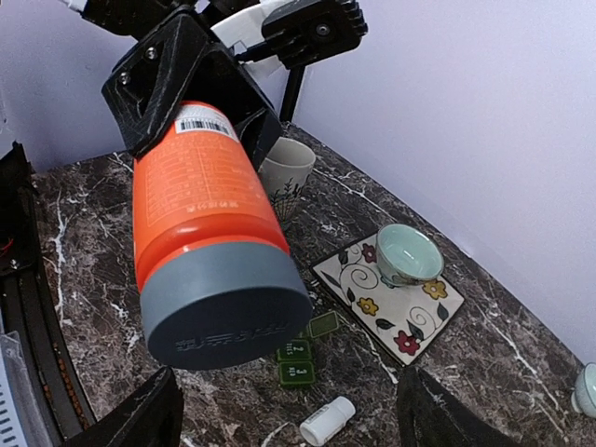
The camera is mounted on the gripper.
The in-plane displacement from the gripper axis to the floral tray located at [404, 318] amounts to 17.1 cm to the right and 23.1 cm down.
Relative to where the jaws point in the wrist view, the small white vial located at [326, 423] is 22.1 cm down.
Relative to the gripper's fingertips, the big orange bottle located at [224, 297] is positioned 1.6 cm to the left, 4.0 cm up and 0.4 cm back.
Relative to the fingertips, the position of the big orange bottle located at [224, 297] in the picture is higher.
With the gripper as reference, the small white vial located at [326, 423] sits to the right.
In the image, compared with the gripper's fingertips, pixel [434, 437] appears lower.
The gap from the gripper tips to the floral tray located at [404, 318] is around 39.9 cm.
